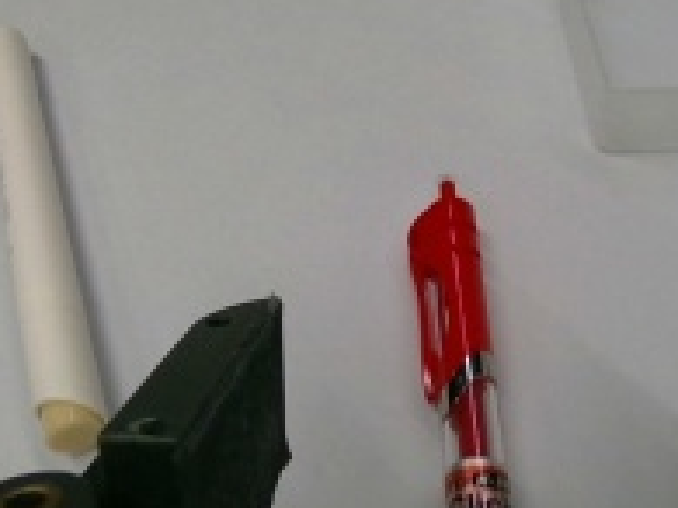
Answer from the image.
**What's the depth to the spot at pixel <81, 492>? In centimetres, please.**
About 6.7 centimetres

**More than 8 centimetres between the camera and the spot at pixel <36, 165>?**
Yes

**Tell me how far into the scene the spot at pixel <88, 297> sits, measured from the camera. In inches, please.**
About 7.1 inches

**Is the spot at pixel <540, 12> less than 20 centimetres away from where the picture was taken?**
No

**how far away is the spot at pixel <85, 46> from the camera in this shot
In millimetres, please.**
About 248 millimetres

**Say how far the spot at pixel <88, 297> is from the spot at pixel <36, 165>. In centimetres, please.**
About 4.3 centimetres

